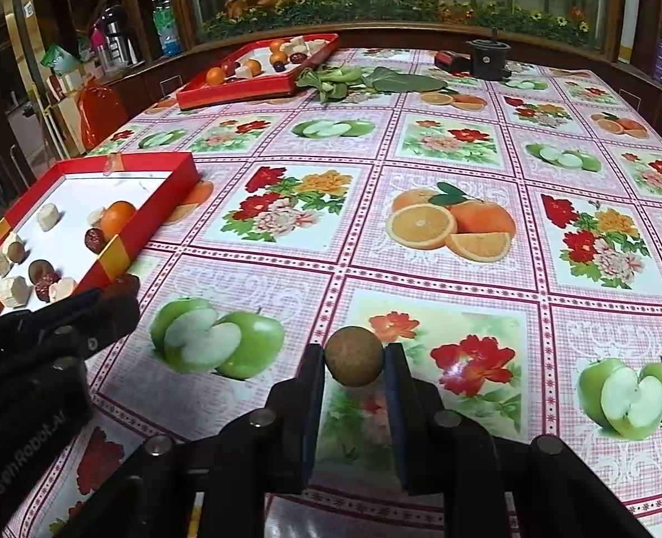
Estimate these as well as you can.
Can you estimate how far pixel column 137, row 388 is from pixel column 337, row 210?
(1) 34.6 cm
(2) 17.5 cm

2

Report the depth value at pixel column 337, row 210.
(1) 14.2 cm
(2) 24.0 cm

2

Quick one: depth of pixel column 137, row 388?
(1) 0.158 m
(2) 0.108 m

1

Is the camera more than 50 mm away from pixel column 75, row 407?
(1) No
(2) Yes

2

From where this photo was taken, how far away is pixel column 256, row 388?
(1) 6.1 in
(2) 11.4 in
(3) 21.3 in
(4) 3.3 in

1

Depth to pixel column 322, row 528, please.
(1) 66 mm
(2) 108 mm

2

